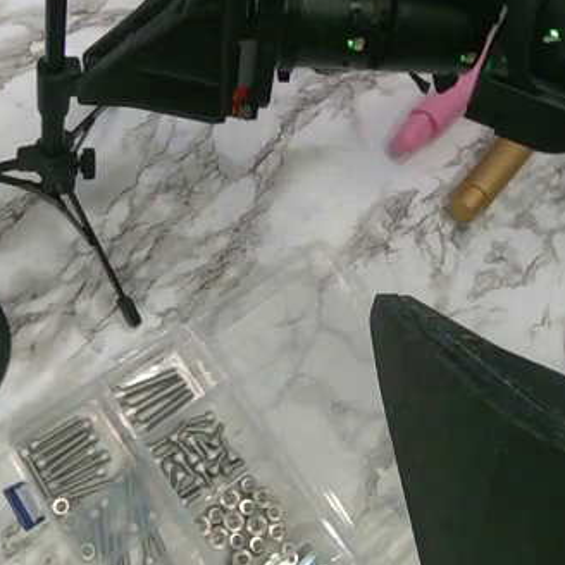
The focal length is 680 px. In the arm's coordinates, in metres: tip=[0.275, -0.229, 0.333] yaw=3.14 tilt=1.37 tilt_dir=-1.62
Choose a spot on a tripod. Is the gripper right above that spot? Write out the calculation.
Tripod: at (57, 159)
Going straight down, the gripper lands at: (95, 487)
Error right in the image ≈ -0.042 m
Error up in the image ≈ 0.174 m
Image right, in the arm's axes = (cos(yaw), sin(yaw)) = (cos(3.14), sin(3.14)) = (-1.000, 0.002)
Image up, in the arm's axes = (-sin(yaw), cos(yaw)) = (-0.002, -1.000)
Move = error right × image right + error up × image up = -0.042 × (-1.000, 0.002) + 0.174 × (-0.002, -1.000) = (0.042, -0.174) m
Target = tip + move = (0.275, -0.229) + (0.042, -0.174) = (0.317, -0.403) m
Length of the move = √(0.042² + (-0.174)²) = 0.179 m
Lined up (within 0.02 m)? 0.179 ≥ 0.02, so no
